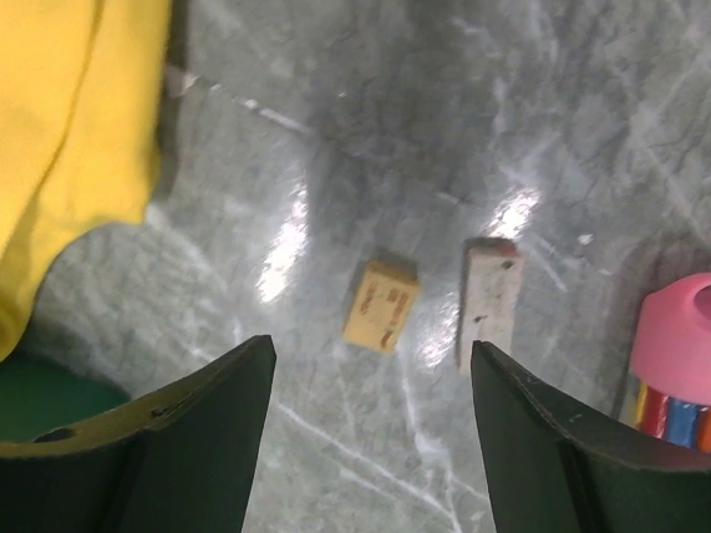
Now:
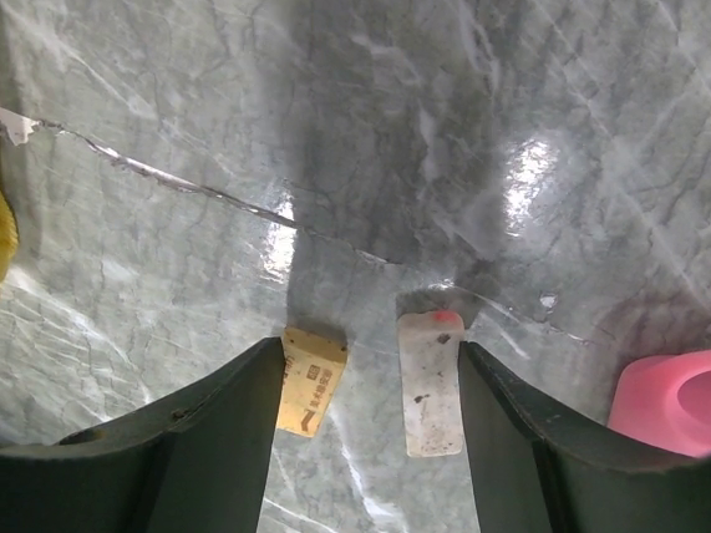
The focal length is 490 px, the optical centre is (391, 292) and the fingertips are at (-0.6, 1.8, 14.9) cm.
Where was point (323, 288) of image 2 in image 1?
[405, 224]
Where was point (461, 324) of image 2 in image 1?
[520, 254]
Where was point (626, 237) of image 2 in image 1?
[648, 183]
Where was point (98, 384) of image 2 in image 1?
[196, 315]
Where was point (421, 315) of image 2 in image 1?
[484, 248]
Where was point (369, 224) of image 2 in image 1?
[448, 169]
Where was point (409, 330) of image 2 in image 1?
[480, 256]
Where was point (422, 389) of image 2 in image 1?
[482, 310]
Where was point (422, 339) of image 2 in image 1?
[491, 263]
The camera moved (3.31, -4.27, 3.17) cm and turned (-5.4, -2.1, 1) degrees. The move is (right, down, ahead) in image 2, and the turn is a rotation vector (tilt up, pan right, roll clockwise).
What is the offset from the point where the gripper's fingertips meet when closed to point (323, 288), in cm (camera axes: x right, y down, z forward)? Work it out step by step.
Same point in image 1: (405, 224)
Lens distortion: small
With the camera's turn undone = (405, 224) rotated by (5.4, 2.1, -1) degrees = (422, 176)
Disparity in y = 176 − 288 = -112 px
Pixels from centre = 176 − 292 = -116 px
Depth = (focal length × move down − pixels from centre × move ahead) / disparity = (490 × (-4.27) − (-116) × 3.17) / (-112) = (-2092.3 − (-367.72)) / (-112) = -1724.58 / (-112) = 15.4 cm
Right of the camera = (x − centre x) × depth / focal length = (323 − 391) × 15.4 / 490 = -2.1 cm
Down from the camera = (y − centre y) × depth / focal length = (288 − 292) × 15.4 / 490 = -0.1 cm
From the fingertips = (right, down, depth) − fingertips = (-2.1, -0.1, 15.4) − (-0.6, 1.8, 14.9) = (-1.5, -1.9, 0.5) cm
Would the fingertips close on that exact spot? no
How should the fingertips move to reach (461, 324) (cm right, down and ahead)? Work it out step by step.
Same point in image 1: (520, 254)
Lens distortion: small
With the camera's turn undone = (520, 254) rotated by (5.4, 2.1, -1) degrees = (540, 204)
Disparity in y = 204 − 324 = -120 px
Pixels from centre = 204 − 292 = -88 px
Depth = (focal length × move down − pixels from centre × move ahead) / disparity = (490 × (-4.27) − (-88) × 3.17) / (-120) = (-2092.3 − (-278.96)) / (-120) = -1813.34 / (-120) = 15.1 cm
Right of the camera = (x − centre x) × depth / focal length = (461 − 391) × 15.1 / 490 = 2.2 cm
Down from the camera = (y − centre y) × depth / focal length = (324 − 292) × 15.1 / 490 = 1.0 cm
From the fingertips = (right, down, depth) − fingertips = (2.2, 1.0, 15.1) − (-0.6, 1.8, 14.9) = (2.8, -0.8, 0.2) cm
Would the fingertips close on that exact spot? maybe
